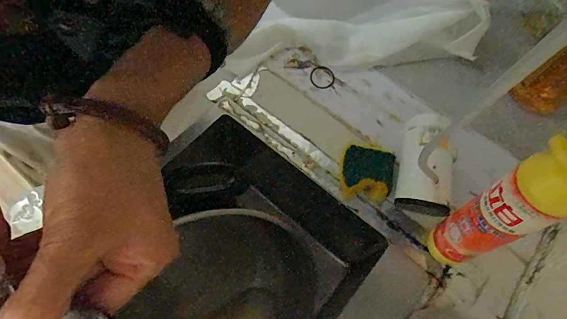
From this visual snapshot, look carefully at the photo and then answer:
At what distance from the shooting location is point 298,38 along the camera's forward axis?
594mm

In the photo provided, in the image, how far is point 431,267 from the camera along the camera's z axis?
1.453ft

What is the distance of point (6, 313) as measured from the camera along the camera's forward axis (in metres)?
0.145

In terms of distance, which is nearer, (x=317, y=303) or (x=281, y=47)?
(x=317, y=303)

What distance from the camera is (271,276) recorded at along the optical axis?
543 mm

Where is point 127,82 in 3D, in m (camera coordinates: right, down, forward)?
(-0.104, -0.052, 0.234)

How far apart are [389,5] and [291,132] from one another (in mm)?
267

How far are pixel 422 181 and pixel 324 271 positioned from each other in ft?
0.621

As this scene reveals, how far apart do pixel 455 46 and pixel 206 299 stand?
1.844ft

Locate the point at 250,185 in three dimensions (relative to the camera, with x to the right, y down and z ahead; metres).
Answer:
(-0.051, 0.041, 0.539)

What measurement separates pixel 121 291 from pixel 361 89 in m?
0.475

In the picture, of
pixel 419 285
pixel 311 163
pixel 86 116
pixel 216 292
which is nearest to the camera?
pixel 86 116

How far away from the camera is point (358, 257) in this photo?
0.487 m

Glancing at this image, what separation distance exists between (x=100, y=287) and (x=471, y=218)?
334 millimetres

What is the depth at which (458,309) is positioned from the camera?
0.422 m

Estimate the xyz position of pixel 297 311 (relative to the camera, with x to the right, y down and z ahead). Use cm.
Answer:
(2.0, 22.6, 52.1)

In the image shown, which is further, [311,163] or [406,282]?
[311,163]

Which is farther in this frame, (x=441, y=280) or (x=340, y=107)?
(x=340, y=107)

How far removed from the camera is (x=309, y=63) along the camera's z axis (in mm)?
584

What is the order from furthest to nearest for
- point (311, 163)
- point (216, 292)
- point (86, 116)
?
point (216, 292) > point (311, 163) > point (86, 116)

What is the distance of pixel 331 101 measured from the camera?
558mm

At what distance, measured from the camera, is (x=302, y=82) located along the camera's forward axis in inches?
22.43

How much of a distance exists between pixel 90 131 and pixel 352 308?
432mm
